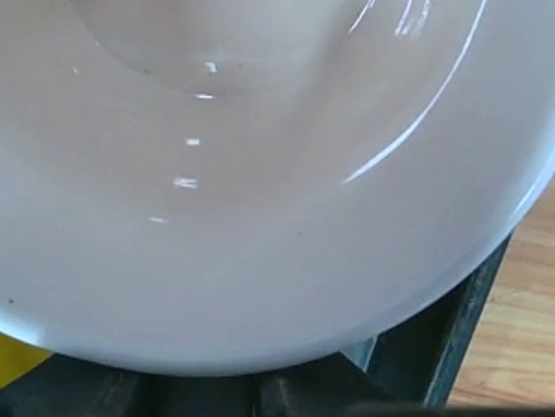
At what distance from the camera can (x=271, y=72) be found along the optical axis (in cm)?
13.0

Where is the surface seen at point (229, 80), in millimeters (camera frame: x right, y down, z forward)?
(-9, -23, 130)

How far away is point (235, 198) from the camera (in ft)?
0.337

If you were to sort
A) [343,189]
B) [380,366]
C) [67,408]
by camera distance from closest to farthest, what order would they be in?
[67,408] → [343,189] → [380,366]

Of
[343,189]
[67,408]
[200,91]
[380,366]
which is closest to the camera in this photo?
[67,408]

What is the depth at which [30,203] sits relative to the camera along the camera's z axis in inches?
3.75

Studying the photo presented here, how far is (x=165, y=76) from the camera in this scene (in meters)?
0.129

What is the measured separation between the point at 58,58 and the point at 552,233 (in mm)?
123

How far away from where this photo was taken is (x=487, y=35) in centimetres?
9.1

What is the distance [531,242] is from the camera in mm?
179

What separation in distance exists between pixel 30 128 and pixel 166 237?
2.8cm

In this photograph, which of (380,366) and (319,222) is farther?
(380,366)

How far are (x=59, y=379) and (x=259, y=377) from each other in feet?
0.084

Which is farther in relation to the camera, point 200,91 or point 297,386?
point 200,91

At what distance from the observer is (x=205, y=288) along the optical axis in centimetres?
9.3

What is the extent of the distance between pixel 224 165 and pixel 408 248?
1.33 inches

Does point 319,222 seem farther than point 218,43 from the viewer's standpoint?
No

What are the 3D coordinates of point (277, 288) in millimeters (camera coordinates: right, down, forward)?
(0, 10, 92)

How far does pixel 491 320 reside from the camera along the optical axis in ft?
0.620

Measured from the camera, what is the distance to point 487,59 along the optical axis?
90 millimetres

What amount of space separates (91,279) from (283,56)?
5.9cm

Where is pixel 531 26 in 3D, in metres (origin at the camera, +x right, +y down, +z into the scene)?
(0.030, -0.021, 0.085)

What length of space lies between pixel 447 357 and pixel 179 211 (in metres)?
0.089
